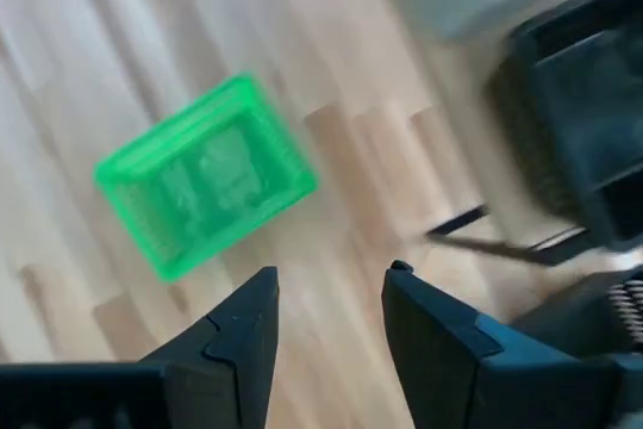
* **the bright green basket at (213, 172) sideways correction:** Left: 3.5 in.
* **gripper-frame in-plane gripper move to the black basket at (579, 85):** Right: 6.0 in / up: 1.9 in.
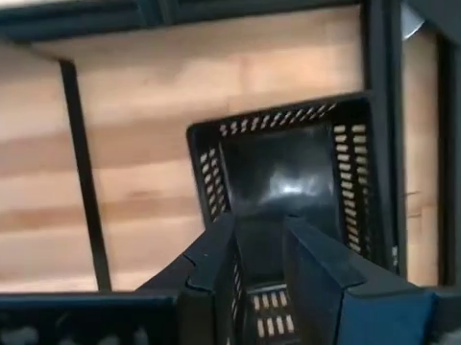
* **the black basket at (284, 163) sideways correction:** Right: 1.3 in.
